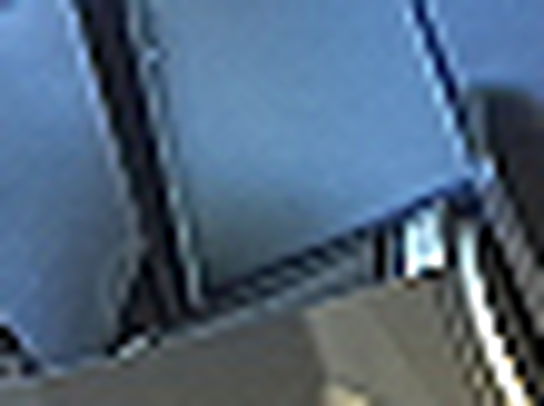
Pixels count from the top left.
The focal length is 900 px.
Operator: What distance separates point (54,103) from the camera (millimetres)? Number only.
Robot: 568
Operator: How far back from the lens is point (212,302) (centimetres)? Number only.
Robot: 52
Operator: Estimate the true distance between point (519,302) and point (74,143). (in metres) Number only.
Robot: 0.31
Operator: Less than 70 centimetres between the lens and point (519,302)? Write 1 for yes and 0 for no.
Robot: 1
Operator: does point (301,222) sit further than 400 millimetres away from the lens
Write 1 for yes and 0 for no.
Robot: 1
